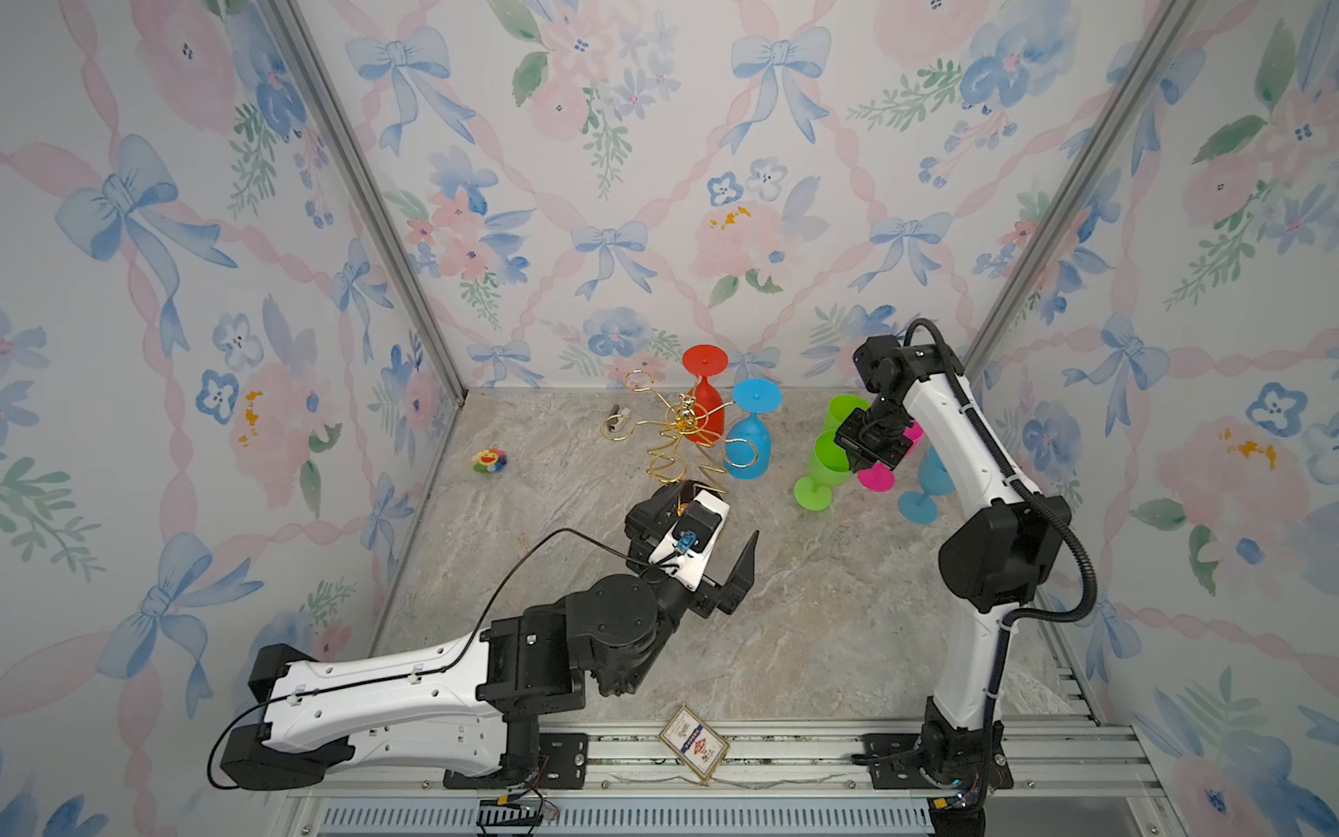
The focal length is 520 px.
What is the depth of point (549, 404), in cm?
121.1
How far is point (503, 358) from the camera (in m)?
1.20
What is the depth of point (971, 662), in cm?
60.8
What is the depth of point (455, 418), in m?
1.24
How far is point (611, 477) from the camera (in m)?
1.08
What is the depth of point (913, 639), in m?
0.87
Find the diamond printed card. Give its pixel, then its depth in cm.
(685, 733), 76.9 cm
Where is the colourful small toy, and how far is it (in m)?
(489, 461), 1.086 m
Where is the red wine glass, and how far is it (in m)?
(703, 361), 0.854 m
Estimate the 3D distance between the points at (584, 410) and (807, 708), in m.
0.76
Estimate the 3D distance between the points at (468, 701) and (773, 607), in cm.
60.0
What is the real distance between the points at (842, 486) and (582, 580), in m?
0.55
